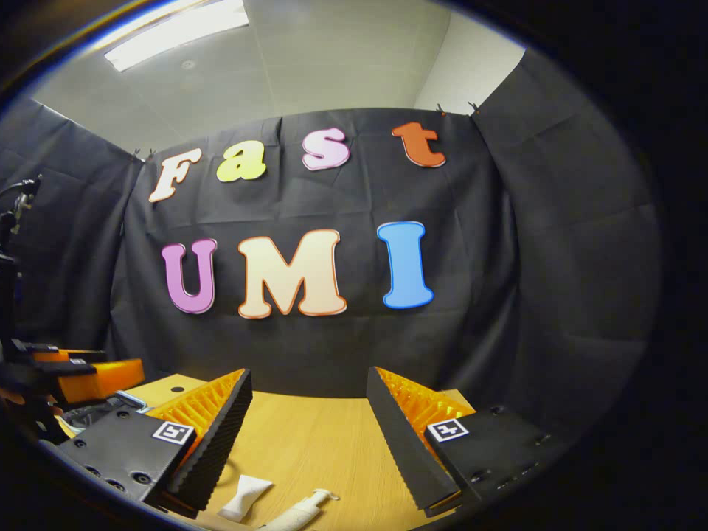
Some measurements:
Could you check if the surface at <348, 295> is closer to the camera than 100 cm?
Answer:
Yep.
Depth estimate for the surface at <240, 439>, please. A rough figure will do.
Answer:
About 40 cm.
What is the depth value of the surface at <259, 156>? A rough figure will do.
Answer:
About 93 cm.
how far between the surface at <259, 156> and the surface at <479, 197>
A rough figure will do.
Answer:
About 95 cm.
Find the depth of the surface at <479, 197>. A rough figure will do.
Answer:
About 79 cm.
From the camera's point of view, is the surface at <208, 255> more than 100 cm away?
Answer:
Nope.
